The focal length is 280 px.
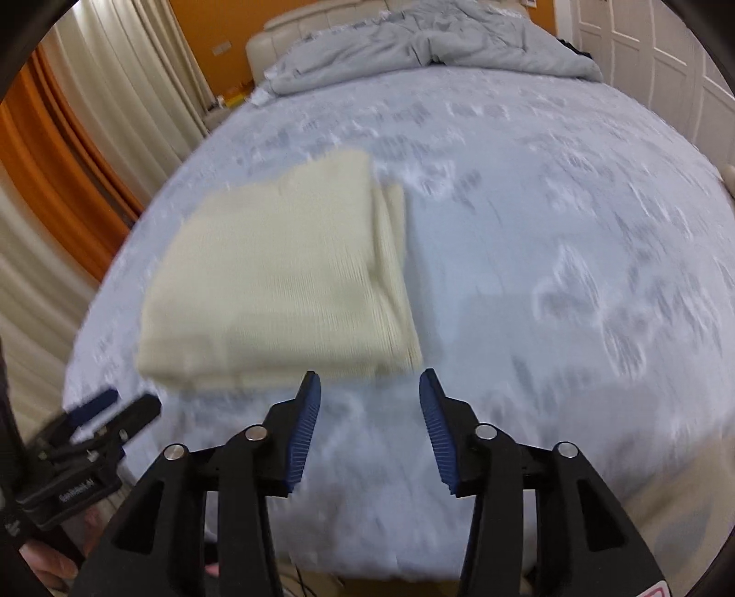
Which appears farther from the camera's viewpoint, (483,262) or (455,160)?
(455,160)

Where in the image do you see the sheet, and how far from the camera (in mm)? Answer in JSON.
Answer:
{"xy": [551, 275], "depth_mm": 209}

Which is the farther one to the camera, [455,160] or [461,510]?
[455,160]

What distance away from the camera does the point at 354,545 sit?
0.469 feet

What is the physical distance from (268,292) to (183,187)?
585 millimetres

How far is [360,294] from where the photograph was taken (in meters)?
0.177

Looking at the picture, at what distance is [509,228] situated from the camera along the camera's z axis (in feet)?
0.806

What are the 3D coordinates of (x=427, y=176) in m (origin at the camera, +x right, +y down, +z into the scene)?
(0.072, -0.162, 0.317)

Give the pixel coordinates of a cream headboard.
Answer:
[317, 27]

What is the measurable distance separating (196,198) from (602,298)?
64.0cm

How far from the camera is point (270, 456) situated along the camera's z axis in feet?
0.229

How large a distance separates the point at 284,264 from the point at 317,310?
0.141 ft

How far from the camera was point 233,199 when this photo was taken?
10.47 inches

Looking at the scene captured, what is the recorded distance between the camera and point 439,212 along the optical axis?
276 millimetres

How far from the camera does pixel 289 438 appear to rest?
77 millimetres

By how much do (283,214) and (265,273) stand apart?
0.209 feet

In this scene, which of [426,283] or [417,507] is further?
[426,283]

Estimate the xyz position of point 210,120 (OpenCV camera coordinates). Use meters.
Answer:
(-1.095, -1.300, 1.413)

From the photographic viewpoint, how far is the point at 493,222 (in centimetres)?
25.4
